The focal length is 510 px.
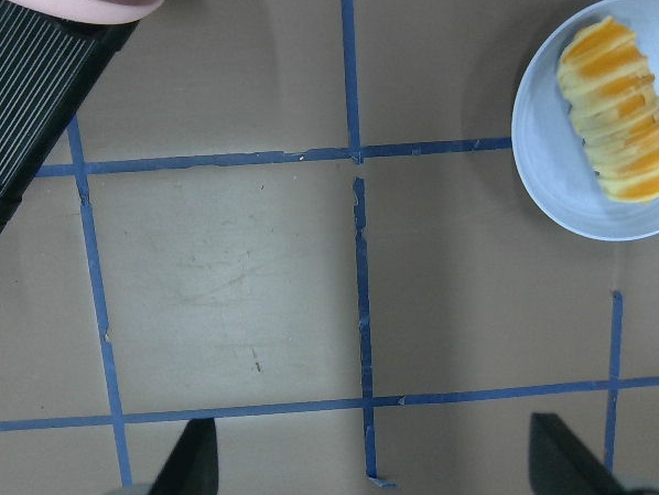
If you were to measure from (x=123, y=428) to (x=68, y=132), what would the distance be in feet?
0.921

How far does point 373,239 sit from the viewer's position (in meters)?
0.465

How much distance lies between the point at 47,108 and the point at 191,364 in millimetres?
254

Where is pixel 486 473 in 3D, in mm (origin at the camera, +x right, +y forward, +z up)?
(159, 519, -229)

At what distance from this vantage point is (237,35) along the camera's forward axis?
42.5 centimetres

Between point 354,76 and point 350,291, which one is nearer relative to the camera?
point 354,76

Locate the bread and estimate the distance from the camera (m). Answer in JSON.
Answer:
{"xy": [618, 110], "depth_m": 0.401}

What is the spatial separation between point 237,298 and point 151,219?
104 millimetres

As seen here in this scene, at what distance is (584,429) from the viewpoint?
512 millimetres

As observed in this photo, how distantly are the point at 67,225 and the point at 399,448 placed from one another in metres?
0.377

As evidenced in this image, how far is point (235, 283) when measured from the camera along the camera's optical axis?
1.540ft

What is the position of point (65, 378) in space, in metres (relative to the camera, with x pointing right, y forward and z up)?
(-0.249, 0.483, -0.124)

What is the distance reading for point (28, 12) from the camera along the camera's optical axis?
399mm

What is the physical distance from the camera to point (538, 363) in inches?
19.50

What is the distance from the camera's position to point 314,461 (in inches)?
20.06

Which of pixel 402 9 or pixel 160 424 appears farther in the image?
pixel 160 424

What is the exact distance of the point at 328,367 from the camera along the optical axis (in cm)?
49.0

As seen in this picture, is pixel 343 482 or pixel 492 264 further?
pixel 343 482
